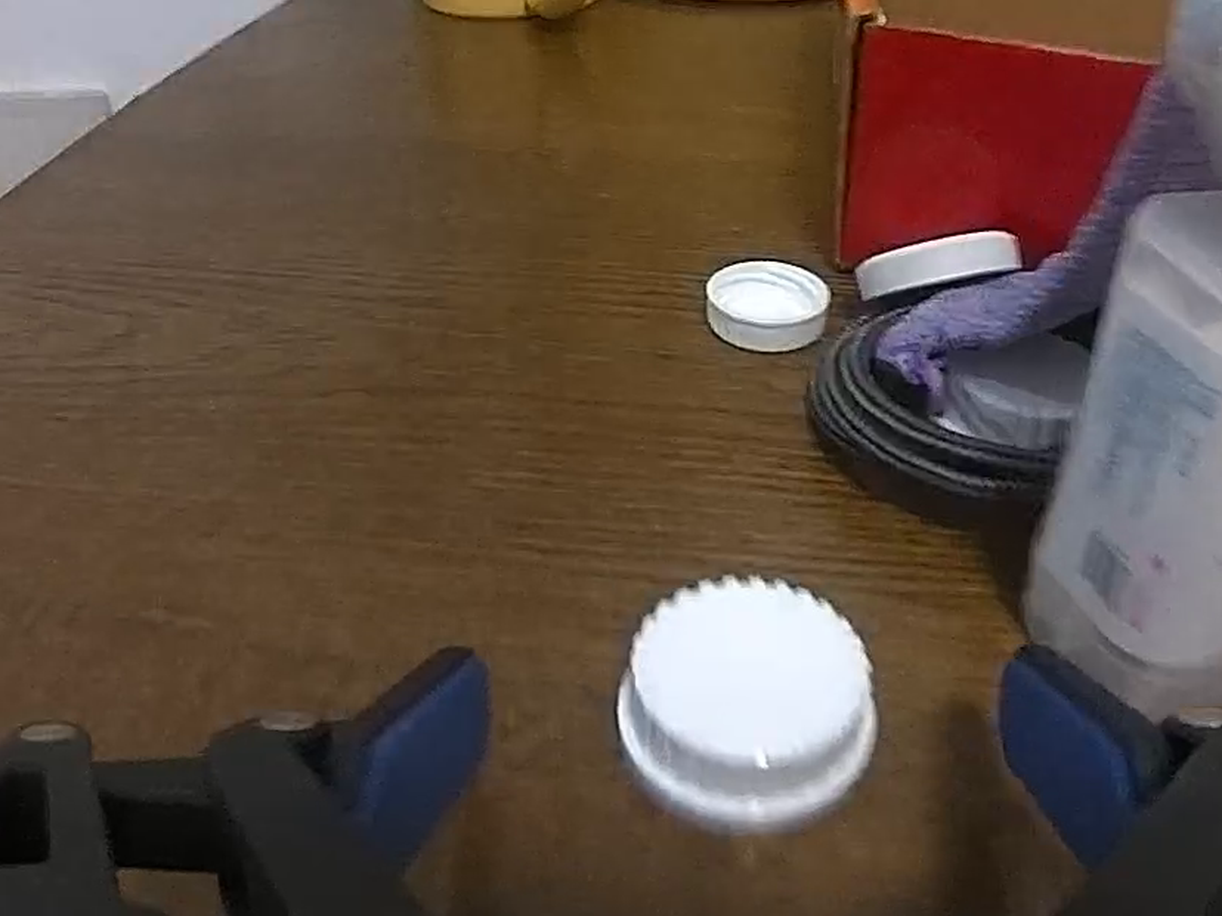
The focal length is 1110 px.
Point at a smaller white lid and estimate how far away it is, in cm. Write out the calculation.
Location: (962, 256)
Edge pixels: (856, 279), (1018, 245)
Size in the image = sqrt((1018 - 856)^2 + (279 - 245)^2) = 166 px
True size ≈ 4.1 cm
Depth = focal length * true size / size in the image = 1110 * 4.1 / 166 = 27.4 cm
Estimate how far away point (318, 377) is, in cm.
24.8
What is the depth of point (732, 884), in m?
0.15
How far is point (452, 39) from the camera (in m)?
0.47
